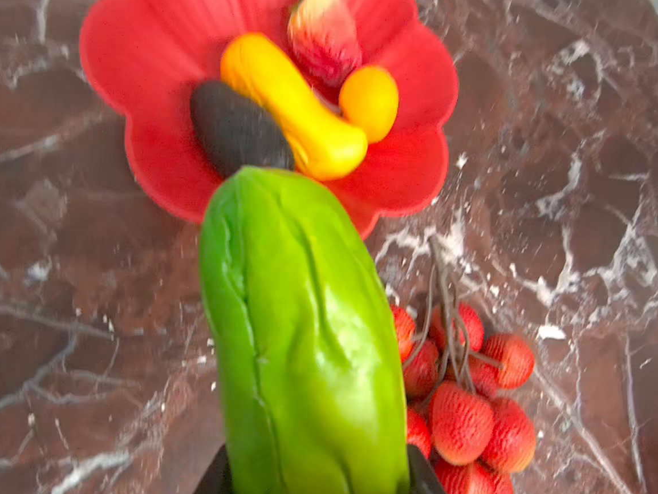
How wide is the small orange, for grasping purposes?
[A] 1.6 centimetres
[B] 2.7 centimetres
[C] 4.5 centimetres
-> C
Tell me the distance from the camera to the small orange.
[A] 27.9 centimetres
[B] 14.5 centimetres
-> A
